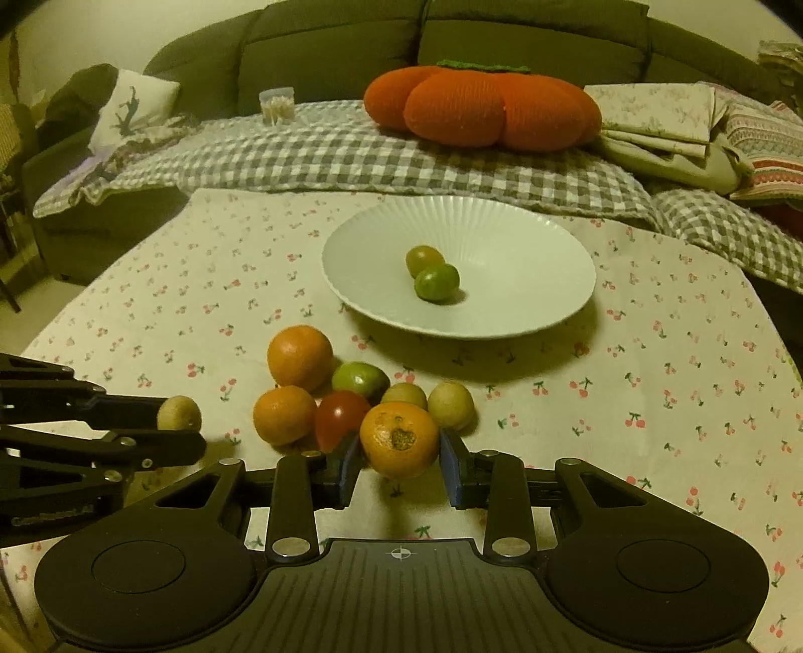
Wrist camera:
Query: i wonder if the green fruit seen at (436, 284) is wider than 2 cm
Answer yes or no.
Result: yes
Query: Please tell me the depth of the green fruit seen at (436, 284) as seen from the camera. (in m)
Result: 0.272 m
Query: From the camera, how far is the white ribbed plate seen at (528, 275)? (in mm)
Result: 294 mm
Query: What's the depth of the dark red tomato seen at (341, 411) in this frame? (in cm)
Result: 18.2 cm
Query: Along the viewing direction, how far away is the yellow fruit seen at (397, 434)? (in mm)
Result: 128 mm
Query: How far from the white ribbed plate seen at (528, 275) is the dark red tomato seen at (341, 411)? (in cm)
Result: 19.7 cm
